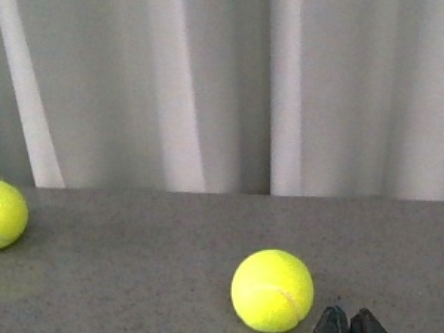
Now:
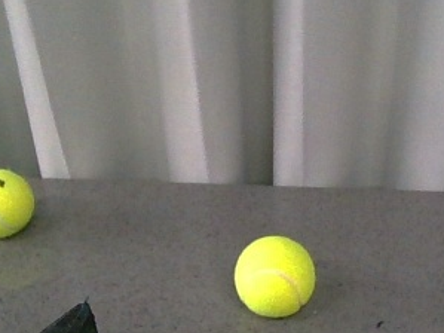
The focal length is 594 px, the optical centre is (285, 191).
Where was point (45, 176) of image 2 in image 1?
[39, 185]
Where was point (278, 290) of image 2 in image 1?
[276, 305]
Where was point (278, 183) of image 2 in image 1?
[275, 193]
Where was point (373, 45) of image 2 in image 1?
[372, 53]
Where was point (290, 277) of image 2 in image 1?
[287, 292]
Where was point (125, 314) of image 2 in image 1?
[119, 329]
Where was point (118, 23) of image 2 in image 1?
[112, 30]
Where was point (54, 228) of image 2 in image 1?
[48, 239]
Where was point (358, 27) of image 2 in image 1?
[357, 35]
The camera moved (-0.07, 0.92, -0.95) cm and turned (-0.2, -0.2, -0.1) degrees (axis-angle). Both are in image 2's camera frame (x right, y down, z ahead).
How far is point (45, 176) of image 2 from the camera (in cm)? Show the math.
In image 1: (39, 185)
Lens distortion: small
With the camera's turn undone = (39, 185) rotated by (0.2, 0.2, 0.1) degrees = (41, 183)
Disparity in y = 183 - 176 = 7 px, too small to triangulate
Estimated depth ≈ 71.2 cm
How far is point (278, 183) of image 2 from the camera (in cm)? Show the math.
In image 1: (275, 193)
Lens distortion: small
With the camera's turn undone = (275, 193) rotated by (0.2, 0.2, 0.1) degrees = (277, 191)
Disparity in y = 191 - 183 = 8 px, too small to triangulate
Estimated depth ≈ 70.6 cm
